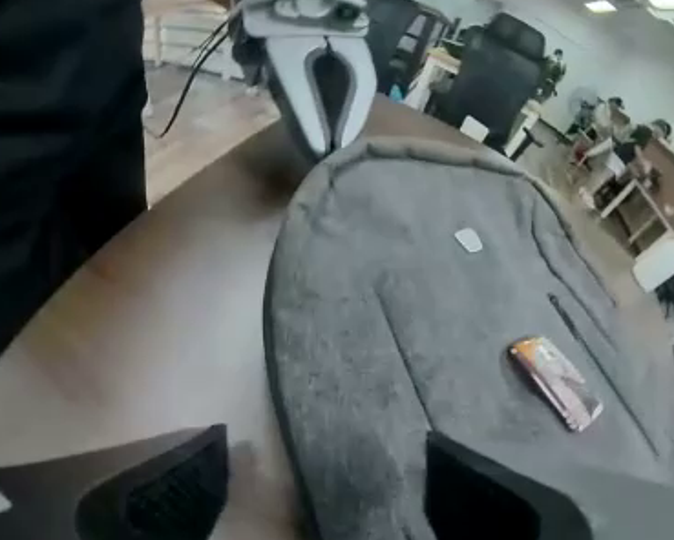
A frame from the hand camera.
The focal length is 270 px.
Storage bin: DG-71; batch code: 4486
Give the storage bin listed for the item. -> The storage bin listed is DG-71.
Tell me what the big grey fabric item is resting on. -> A table
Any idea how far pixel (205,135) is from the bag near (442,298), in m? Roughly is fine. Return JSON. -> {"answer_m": 1.87}
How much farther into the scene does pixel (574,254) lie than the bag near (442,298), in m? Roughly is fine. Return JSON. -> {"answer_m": 0.07}
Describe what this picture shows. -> A grey backpack with a small colourful packet on it lies on a table, with a robotic gripper at its top edge and office chairs and people at desks in the background.
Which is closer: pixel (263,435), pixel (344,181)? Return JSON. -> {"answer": "pixel (263,435)"}
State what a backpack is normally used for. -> Carrying belongings
